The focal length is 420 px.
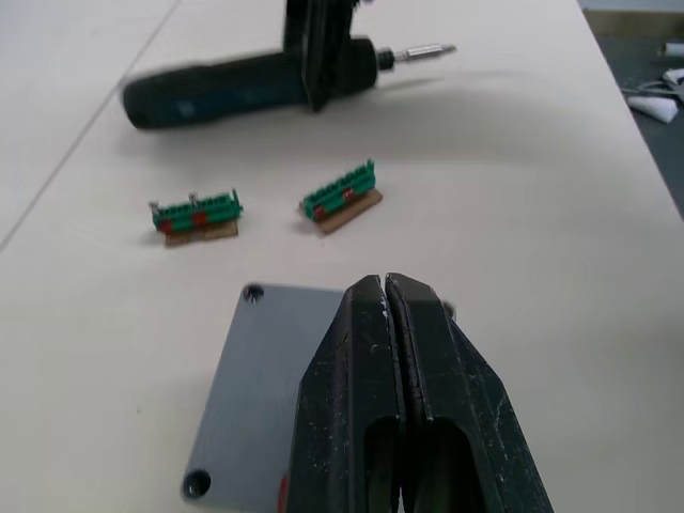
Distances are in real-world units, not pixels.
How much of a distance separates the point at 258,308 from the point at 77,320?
0.12 meters

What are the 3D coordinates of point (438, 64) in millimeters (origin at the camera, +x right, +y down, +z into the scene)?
(82, -160, 352)

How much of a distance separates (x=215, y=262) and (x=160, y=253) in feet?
0.11

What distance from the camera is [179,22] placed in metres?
0.43

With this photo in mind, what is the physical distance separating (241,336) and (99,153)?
0.23m

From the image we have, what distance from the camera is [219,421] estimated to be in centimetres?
12.8

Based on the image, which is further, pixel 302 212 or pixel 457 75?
pixel 457 75

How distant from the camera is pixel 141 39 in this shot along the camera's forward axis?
16.30 inches

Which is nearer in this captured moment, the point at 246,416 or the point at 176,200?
the point at 246,416

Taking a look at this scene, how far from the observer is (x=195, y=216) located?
234 mm

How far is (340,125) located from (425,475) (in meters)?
0.27

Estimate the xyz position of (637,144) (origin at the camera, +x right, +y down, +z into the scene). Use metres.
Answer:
(0.207, -0.077, 0.289)

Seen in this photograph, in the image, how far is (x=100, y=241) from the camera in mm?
244

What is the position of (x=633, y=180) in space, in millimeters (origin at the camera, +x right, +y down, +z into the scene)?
(188, -48, 266)

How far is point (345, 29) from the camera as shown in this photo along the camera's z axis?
268 millimetres

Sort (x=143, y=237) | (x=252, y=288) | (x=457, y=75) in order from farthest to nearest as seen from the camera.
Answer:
(x=457, y=75)
(x=143, y=237)
(x=252, y=288)

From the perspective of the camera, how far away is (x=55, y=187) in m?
0.28

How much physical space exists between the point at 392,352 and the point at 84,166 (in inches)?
11.83

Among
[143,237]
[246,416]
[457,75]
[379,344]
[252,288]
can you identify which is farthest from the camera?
[457,75]

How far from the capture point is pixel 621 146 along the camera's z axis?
289mm

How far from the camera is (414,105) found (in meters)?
0.32

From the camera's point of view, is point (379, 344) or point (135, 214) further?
point (135, 214)

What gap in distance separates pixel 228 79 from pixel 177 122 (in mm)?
47
